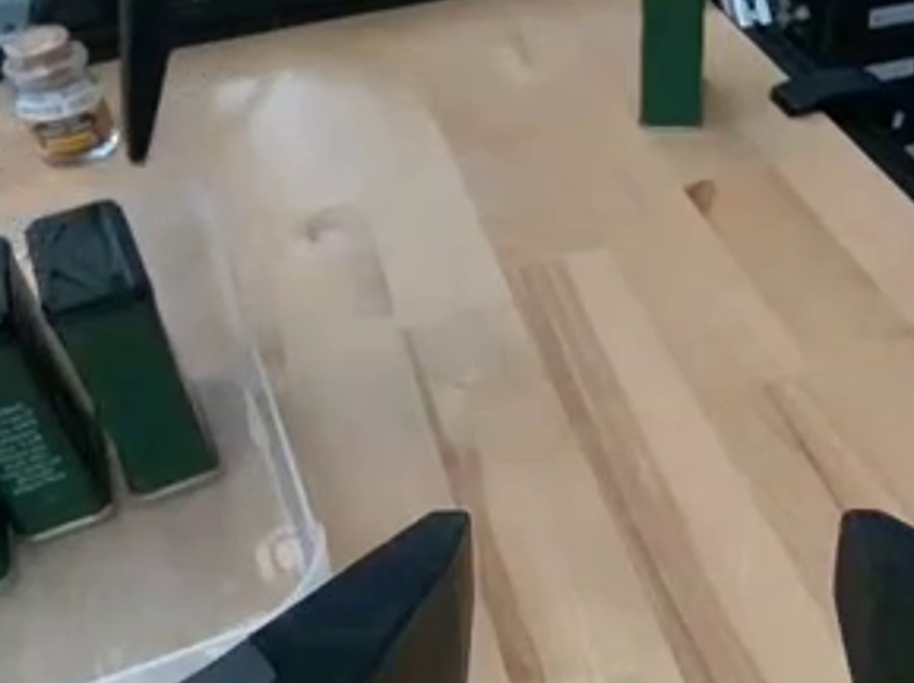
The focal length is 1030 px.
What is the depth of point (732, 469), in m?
0.35
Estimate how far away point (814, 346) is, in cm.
39.1
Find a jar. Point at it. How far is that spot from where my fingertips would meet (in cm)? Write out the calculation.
Where the fingertips would meet: pixel (650, 572), depth ≈ 11.0 cm
Jar: pixel (58, 96), depth ≈ 49.9 cm
Forward = object depth − fingertip depth = 49.9 − 11.0 = 38.9 cm
Right of the fingertips ≈ -25.3 cm
Down from the fingertips ≈ -16.4 cm
Straight-line distance = √(forward² + right² + down²) = √(38.9² + (-25.3)² + (-16.4)²) = 49.2 cm
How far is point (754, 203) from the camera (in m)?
0.46
